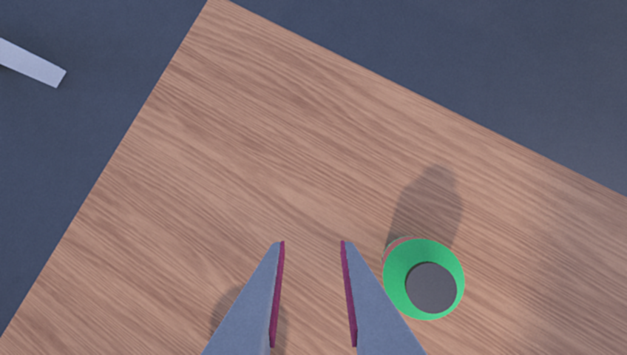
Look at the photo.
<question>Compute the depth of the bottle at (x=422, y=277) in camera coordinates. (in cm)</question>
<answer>22.3</answer>
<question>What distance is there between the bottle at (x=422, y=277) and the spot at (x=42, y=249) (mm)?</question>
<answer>1595</answer>
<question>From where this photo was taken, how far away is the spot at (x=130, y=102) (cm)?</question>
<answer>138.9</answer>
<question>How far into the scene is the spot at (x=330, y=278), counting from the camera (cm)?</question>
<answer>35.8</answer>
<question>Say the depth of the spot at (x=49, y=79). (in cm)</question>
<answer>141.1</answer>
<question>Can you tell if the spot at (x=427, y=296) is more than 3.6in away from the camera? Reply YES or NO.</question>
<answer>YES.</answer>
